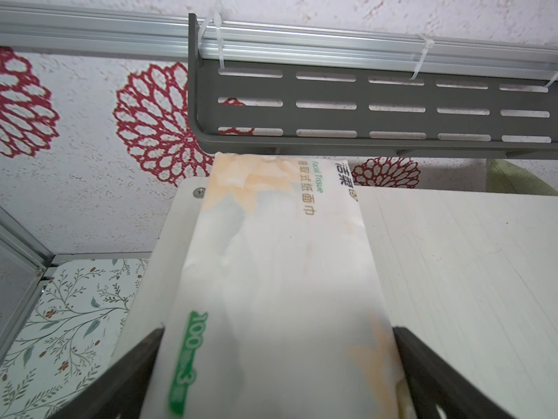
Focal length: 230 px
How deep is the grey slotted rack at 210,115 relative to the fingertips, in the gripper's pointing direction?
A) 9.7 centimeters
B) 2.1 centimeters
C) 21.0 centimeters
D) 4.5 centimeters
C

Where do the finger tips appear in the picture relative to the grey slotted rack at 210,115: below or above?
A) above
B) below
B

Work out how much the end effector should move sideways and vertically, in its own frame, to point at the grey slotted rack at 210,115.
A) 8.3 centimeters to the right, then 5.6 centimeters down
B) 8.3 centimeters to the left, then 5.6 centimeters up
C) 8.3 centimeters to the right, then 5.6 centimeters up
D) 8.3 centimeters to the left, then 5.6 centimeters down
B

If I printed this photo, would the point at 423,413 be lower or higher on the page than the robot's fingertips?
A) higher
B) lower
B

